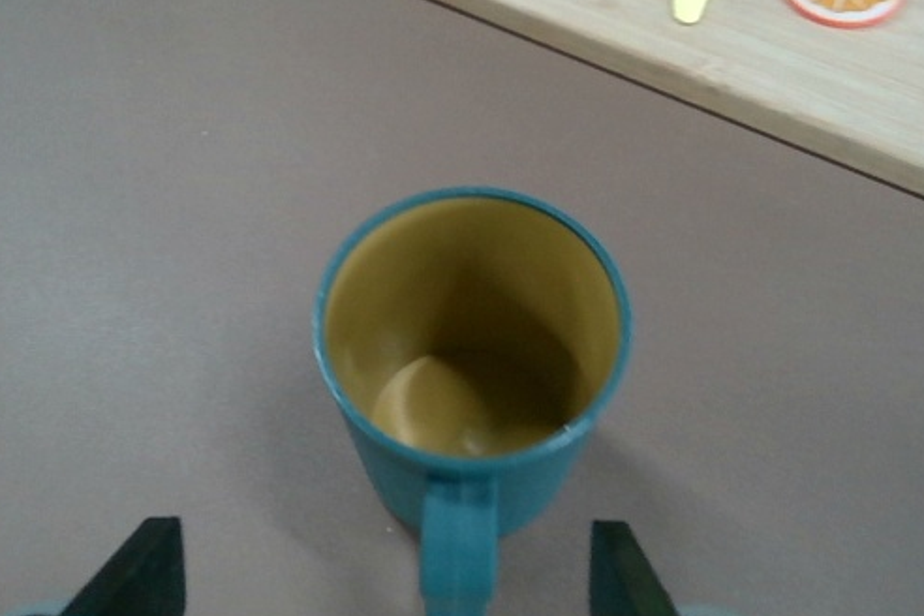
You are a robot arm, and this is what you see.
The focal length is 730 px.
In terms of distance from the viewer, the cup is, compared with the handle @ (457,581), farther.
To line the cup up with the gripper, the robot's other arm would have to move it in this image to the left.
Toward the handle, the cup must move in the image in this vertical direction: down.
With respect to the handle, the fingertips show up on the left side of the frame.
